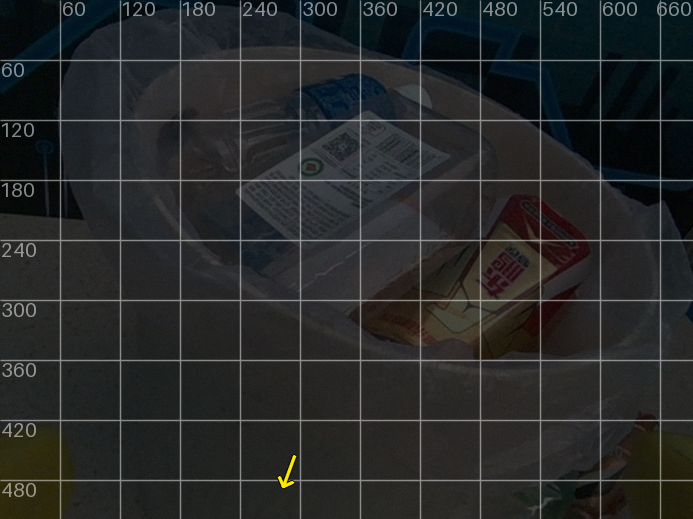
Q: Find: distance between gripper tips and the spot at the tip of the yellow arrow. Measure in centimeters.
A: around 17.4 cm
